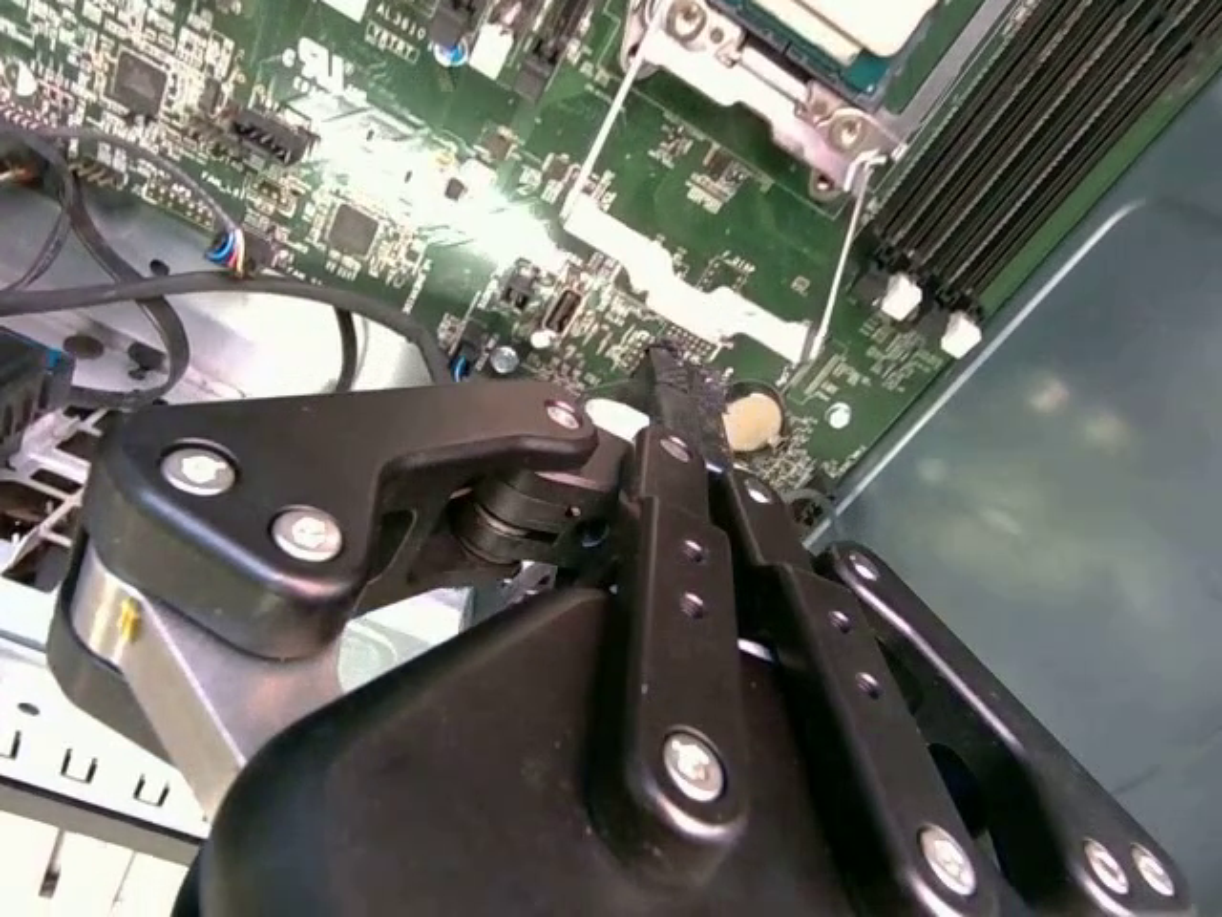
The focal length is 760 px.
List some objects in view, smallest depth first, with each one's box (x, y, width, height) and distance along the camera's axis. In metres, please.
1. black cable: [0, 122, 239, 109]; 0.182 m
2. black square chip: [109, 50, 59, 67]; 0.183 m
3. black memory slot: [905, 0, 239, 264]; 0.183 m
4. black memory slot: [874, 2, 203, 239]; 0.184 m
5. black memory slot: [920, 0, 281, 287]; 0.187 m
6. black cable: [2, 136, 76, 154]; 0.189 m
7. green motherboard: [0, 0, 1220, 489]; 0.191 m
8. black square chip: [327, 203, 53, 55]; 0.202 m
9. black cable: [69, 193, 122, 218]; 0.203 m
10. black cable: [334, 308, 25, 86]; 0.220 m

